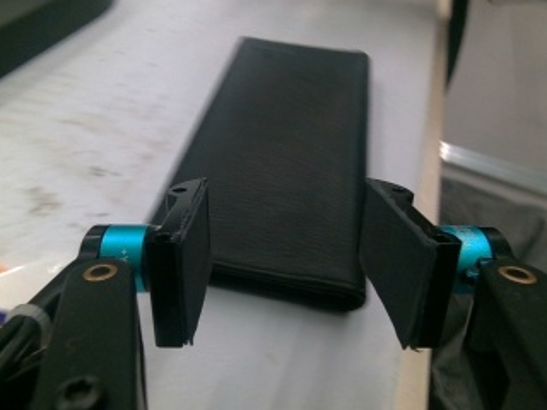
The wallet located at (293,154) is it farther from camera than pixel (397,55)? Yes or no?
No

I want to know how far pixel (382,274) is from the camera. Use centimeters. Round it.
About 10 cm

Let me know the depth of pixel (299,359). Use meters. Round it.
About 0.14 m

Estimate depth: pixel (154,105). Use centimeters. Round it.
About 24 cm

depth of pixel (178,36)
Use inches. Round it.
About 12 in

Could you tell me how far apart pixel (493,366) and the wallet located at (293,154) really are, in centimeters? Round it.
About 14 cm

